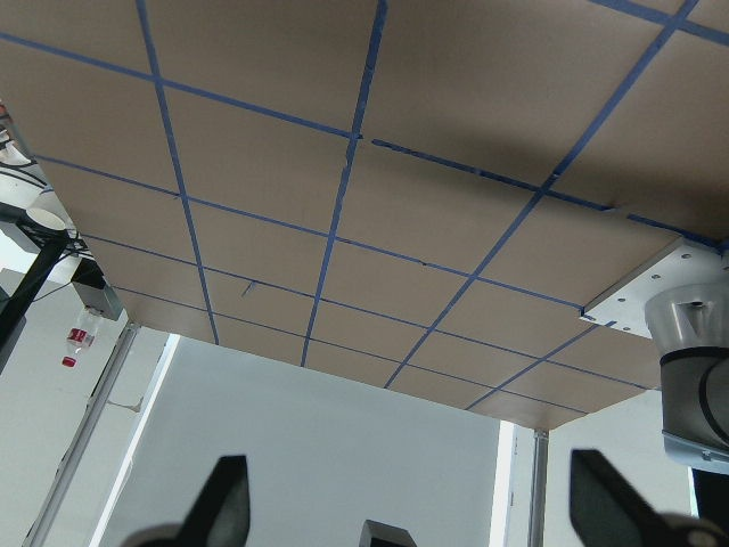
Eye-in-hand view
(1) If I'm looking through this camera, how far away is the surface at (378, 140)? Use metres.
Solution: 0.638 metres
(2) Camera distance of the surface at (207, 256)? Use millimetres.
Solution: 1004 millimetres
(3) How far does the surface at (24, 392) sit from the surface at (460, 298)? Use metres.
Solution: 2.264 metres
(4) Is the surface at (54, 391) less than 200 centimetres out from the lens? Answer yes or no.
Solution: no
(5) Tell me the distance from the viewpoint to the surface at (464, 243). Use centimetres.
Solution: 79.2 centimetres
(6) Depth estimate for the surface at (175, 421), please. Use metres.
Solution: 2.423 metres
